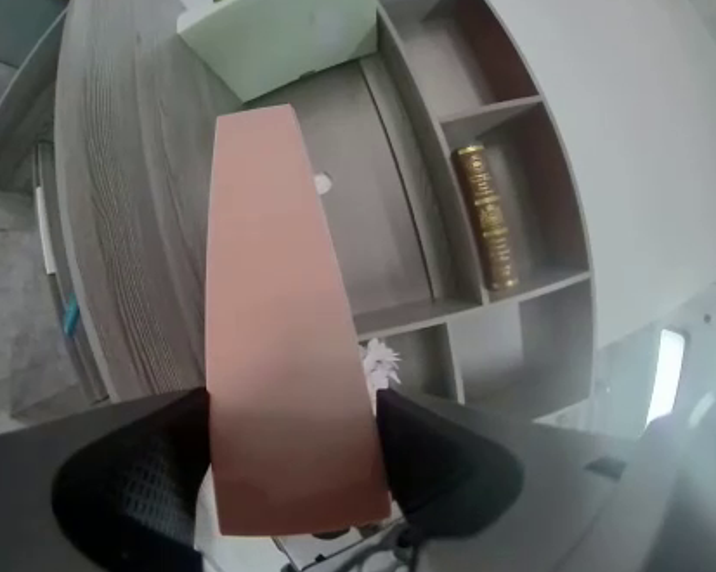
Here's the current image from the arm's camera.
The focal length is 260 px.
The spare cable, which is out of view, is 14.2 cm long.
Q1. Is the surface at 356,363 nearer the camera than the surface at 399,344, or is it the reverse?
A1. Looks like the surface at 356,363.

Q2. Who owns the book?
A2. Can't tell from the photo.

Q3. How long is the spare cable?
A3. The spare cable is 14.2 cm long.

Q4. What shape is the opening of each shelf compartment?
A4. Each shelf compartment has a roughly rectangular opening.

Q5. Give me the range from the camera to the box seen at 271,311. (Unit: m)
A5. Its depth is about 0.097m.

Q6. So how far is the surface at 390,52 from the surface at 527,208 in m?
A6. About 0.414m.

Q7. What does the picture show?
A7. A gripper holds a long pinkish-orange object in front of grey wood-look shelving with a brown and gold book, a pale green object and something white and flower-like.

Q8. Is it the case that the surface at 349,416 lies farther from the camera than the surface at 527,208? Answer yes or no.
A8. No

